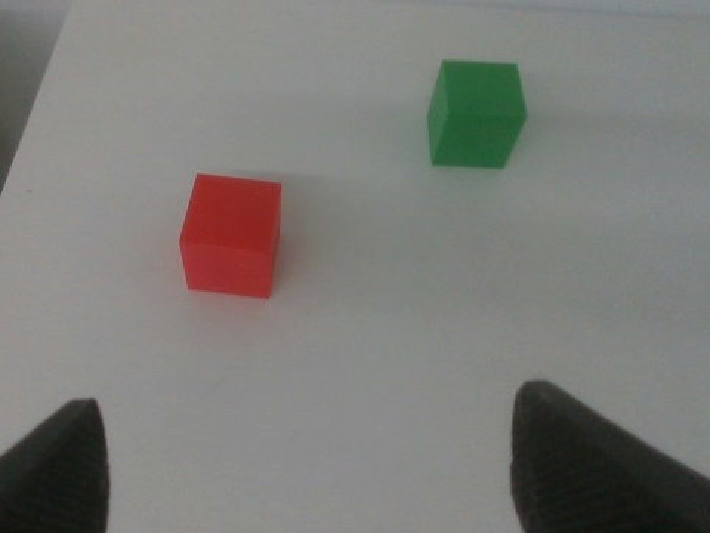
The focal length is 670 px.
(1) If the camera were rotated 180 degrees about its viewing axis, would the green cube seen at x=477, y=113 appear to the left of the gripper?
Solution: yes
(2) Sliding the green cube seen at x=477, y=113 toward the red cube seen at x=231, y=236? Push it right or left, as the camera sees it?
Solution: left
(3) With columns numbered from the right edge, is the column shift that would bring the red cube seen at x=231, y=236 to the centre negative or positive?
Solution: negative
